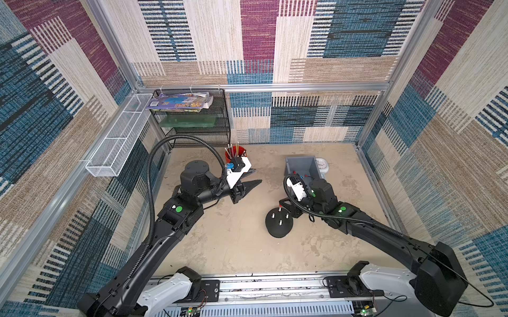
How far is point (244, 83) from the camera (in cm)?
95.5
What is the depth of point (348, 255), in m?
0.829
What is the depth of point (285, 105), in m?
1.067
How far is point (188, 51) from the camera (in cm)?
83.5
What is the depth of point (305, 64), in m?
0.892
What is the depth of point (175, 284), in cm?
58.8
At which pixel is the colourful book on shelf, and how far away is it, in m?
(195, 102), 0.831 m
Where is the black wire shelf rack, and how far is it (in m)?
(205, 126), 0.957 m
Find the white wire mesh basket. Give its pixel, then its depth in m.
(105, 161), 0.705 m
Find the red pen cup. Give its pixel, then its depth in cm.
(235, 152), 102.2 cm
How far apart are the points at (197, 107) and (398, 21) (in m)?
0.849
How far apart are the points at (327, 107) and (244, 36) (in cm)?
55.9
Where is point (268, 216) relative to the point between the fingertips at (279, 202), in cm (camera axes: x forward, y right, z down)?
6.7, -4.2, 7.3
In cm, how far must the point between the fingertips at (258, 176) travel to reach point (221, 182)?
12.5
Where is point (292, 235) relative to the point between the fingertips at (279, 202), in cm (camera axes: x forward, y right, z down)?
8.5, 6.5, 16.0
